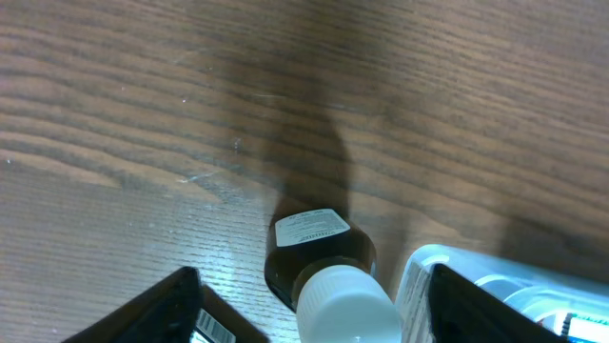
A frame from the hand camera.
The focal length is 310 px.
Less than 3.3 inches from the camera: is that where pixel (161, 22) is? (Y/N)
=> N
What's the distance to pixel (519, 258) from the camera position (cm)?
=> 21.7 centimetres from the camera.
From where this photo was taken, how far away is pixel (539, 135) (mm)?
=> Estimated at 213 millimetres.
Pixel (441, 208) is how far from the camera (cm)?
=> Depth: 20.8 centimetres.
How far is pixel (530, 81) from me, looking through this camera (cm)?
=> Roughly 20.9 centimetres from the viewpoint.
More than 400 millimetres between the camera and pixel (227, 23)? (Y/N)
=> N
